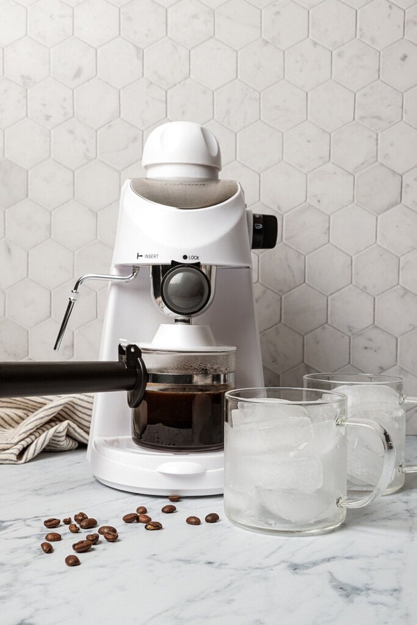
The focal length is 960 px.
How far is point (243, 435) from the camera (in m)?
0.687
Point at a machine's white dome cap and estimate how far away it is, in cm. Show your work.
Pixel: (181, 146)
Edges: (145, 144), (219, 148)
Apparent size = sqrt((219 - 145)^2 + (148 - 144)^2) = 74 px
Real size: about 6.5 cm
Depth = focal length * real size / apparent size = 960 * 6.5 / 74 = 84.3 cm
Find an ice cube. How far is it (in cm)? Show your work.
Pixel: (270, 428)
Edges: (230, 433), (311, 425)
Apparent size = sqrt((311 - 230)^2 + (433 - 425)^2) = 81 px
Real size: about 5.8 cm
Depth = focal length * real size / apparent size = 960 * 5.8 / 81 = 68.7 cm
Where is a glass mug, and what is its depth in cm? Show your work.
Pixel: (292, 460)
Edges: (225, 426), (373, 500)
Apparent size = sqrt((373 - 225)^2 + (500 - 426)^2) = 165 px
Real size: about 11.8 cm
Depth = focal length * real size / apparent size = 960 * 11.8 / 165 = 68.7 cm
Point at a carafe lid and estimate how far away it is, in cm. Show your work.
Pixel: (184, 339)
Edges: (137, 343), (235, 348)
Apparent size = sqrt((235 - 137)^2 + (348 - 343)^2) = 98 px
Real size: about 8.0 cm
Depth = focal length * real size / apparent size = 960 * 8.0 / 98 = 78.4 cm
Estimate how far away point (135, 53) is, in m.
1.066
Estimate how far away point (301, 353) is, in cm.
106.3
